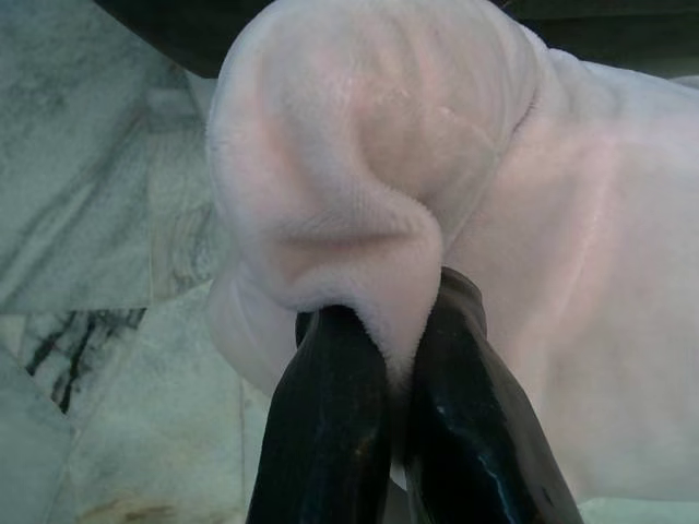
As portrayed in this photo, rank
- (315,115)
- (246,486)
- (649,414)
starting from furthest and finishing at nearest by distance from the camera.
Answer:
(246,486) > (649,414) > (315,115)

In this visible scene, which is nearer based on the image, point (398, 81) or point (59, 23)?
point (398, 81)

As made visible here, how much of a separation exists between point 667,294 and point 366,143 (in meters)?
0.083

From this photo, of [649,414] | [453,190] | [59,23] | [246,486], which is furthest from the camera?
[59,23]

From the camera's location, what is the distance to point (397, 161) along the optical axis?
0.074 meters

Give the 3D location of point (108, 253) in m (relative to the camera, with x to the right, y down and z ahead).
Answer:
(-0.393, -0.008, 0.721)

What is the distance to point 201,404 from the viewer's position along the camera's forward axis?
2.244 feet

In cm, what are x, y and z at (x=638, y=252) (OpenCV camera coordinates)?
(6.8, -0.1, 10.3)

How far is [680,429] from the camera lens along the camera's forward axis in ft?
0.350

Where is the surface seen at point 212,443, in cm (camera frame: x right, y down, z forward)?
(-21.1, 28.5, 67.7)

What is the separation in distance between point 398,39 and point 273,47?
0.066ft

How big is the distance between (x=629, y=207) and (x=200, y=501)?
745 millimetres

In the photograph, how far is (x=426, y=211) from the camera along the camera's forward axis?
6.5 cm

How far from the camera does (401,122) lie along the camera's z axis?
0.071 meters

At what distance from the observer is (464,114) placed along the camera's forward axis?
0.080 metres

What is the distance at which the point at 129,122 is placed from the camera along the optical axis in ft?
2.467

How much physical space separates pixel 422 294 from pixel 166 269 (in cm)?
71.5

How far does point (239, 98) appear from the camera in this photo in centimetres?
6.8

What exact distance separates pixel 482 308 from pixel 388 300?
21mm

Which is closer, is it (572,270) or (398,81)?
(398,81)

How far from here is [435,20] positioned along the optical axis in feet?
0.254
